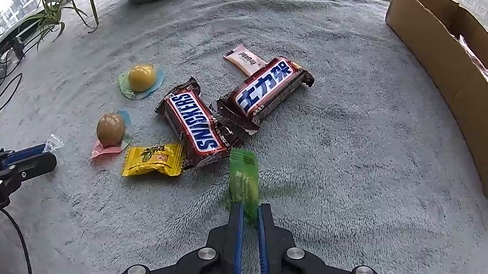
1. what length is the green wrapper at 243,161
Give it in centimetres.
3.6 cm
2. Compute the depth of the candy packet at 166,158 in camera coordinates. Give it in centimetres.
14.1 cm
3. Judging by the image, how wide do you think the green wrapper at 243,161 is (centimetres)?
1.6 cm
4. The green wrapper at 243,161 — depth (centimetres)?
12.8 cm
